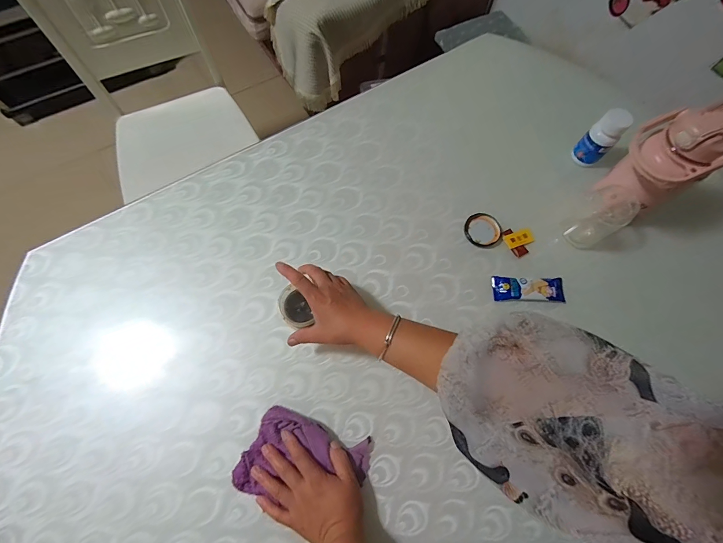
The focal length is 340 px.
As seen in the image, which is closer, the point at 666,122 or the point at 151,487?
the point at 151,487

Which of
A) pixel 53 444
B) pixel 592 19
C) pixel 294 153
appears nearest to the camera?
pixel 53 444

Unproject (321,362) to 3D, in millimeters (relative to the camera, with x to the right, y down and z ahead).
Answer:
(-64, 145, 537)

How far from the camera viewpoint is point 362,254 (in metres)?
0.602

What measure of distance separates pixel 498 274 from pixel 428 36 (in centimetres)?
135.2

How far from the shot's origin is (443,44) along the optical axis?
1.441 meters

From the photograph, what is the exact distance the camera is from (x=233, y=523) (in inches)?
17.97

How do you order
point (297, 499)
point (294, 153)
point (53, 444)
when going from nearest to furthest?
point (297, 499)
point (53, 444)
point (294, 153)

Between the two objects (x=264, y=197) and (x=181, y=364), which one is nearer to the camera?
(x=181, y=364)

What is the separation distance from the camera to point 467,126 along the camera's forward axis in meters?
0.701

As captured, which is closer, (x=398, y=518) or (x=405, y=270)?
(x=398, y=518)

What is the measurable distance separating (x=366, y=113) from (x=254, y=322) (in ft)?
1.608

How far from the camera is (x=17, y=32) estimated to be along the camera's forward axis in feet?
5.128

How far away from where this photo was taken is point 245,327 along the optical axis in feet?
1.838

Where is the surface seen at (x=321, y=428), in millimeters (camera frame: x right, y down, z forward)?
(-58, 230, 494)

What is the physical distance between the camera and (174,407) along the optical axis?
52.0cm

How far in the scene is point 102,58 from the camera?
99.1cm

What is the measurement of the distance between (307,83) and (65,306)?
1.154 metres

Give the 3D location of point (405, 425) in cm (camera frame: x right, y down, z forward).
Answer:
(6.7, 23.4, 51.2)

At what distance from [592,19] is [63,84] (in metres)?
2.311

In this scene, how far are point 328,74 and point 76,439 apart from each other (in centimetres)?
133.7

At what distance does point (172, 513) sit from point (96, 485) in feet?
0.388

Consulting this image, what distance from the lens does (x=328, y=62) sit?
1.280 metres
